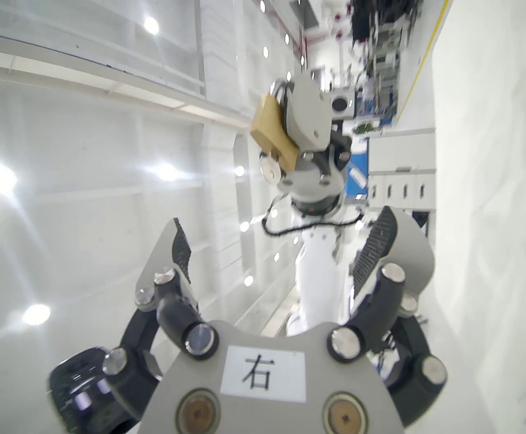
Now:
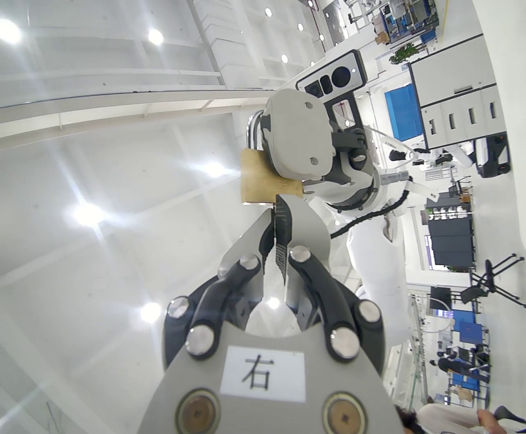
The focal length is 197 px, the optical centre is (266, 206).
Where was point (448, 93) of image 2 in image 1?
[392, 168]
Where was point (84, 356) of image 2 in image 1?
out of view
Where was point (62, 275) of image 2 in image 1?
out of view
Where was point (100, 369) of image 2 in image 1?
out of view
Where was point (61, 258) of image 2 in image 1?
out of view
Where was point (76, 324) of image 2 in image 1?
out of view
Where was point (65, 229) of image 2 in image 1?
out of view
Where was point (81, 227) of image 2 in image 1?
out of view
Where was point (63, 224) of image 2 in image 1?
out of view
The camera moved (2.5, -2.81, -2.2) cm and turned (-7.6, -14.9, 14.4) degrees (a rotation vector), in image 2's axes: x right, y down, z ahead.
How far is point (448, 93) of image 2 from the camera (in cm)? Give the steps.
Same point in image 1: (392, 168)
Lens distortion: too large to triangulate
Estimated depth ≈ 121.6 cm
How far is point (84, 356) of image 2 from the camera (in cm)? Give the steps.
Same point in image 1: out of view, so can't triangulate
Estimated depth ≈ 217.0 cm
